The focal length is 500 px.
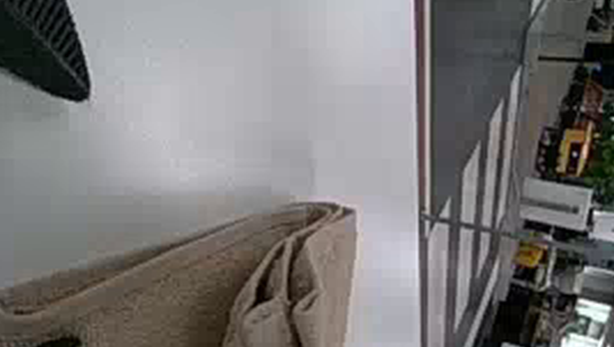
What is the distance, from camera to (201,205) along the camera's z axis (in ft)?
0.805

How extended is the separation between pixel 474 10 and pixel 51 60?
4080 millimetres

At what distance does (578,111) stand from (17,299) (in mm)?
10209

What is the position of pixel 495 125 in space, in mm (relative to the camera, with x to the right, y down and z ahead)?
(1896, -479, 5168)

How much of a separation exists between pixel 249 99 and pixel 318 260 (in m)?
0.094

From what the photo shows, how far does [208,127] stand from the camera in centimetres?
24.1

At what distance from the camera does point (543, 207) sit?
6.958 metres

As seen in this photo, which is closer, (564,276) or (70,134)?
(70,134)

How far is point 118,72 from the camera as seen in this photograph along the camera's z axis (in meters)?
0.191

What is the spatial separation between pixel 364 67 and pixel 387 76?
0.154ft

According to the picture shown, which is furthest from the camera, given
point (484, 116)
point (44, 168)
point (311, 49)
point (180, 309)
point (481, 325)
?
point (481, 325)

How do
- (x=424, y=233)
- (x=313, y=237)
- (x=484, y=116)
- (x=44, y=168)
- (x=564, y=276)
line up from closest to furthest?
(x=44, y=168), (x=313, y=237), (x=424, y=233), (x=484, y=116), (x=564, y=276)

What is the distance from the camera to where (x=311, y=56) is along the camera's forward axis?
0.315m

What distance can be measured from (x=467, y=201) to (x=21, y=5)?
4.826 metres

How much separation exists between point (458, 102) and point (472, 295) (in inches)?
117.80

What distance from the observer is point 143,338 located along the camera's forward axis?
0.675 feet

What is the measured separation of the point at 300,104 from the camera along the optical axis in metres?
0.312

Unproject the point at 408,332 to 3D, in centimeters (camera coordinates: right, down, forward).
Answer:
(12.9, 20.3, 63.0)

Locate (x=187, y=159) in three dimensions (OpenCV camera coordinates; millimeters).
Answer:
(-56, -6, 232)

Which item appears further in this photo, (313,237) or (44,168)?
(313,237)

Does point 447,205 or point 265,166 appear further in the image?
point 447,205

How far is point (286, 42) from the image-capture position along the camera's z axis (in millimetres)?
289

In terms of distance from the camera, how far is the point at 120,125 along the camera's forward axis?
195 millimetres
